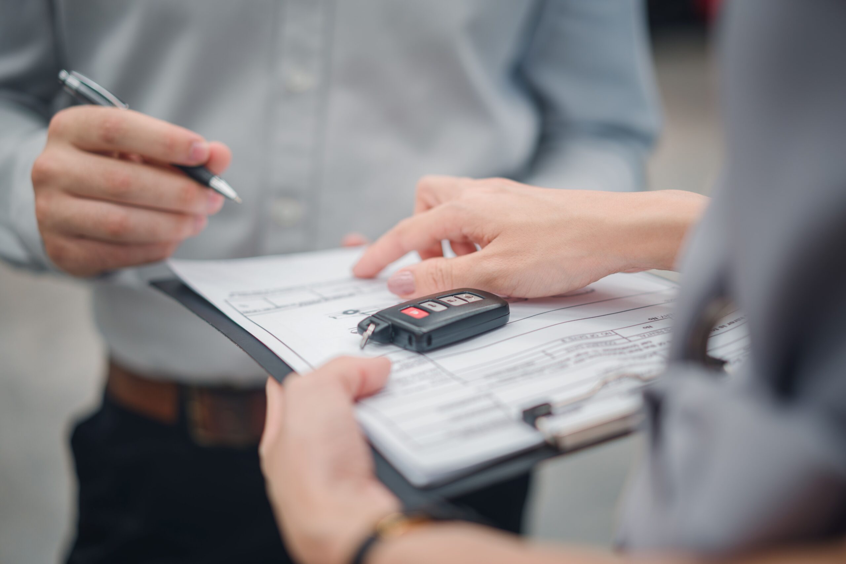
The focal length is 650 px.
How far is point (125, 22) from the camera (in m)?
0.494
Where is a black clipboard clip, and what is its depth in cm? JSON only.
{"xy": [591, 424], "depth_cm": 25.8}
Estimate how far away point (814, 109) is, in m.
0.193
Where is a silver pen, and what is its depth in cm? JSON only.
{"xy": [112, 101], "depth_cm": 44.0}
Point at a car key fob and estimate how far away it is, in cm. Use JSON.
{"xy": [436, 320], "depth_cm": 31.8}
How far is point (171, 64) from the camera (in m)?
0.504
